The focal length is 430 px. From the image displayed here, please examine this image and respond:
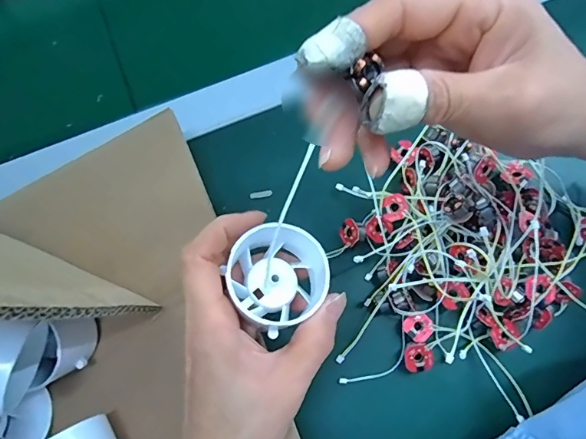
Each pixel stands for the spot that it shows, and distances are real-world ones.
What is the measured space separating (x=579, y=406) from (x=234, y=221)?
206mm

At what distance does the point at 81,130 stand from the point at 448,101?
0.309 m

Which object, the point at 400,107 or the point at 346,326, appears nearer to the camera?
the point at 400,107

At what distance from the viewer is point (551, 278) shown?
11.82 inches

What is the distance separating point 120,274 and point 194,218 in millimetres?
60

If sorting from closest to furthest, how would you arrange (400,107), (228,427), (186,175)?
(400,107), (228,427), (186,175)

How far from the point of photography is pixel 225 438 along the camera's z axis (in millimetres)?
186

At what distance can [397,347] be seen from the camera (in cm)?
30.8

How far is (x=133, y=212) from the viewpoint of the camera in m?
0.290

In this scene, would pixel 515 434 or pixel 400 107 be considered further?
pixel 515 434

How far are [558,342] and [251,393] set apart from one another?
0.269m

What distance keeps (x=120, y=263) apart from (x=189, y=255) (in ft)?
0.346

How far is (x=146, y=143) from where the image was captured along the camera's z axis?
0.985 feet

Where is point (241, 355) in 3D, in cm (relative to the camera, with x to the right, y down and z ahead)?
(-2.3, 6.1, 19.2)

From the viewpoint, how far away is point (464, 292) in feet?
0.978

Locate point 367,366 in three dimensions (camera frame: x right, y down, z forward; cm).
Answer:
(5.3, 10.4, 30.5)

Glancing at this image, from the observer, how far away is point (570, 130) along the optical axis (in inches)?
6.34

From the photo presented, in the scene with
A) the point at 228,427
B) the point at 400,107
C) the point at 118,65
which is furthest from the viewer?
the point at 118,65

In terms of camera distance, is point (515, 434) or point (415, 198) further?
point (415, 198)

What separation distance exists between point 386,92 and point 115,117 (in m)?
0.283

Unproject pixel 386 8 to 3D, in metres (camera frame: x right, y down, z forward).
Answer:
(0.032, -0.071, 0.145)

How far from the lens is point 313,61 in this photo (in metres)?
0.138

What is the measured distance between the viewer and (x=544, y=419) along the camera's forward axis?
0.802 feet
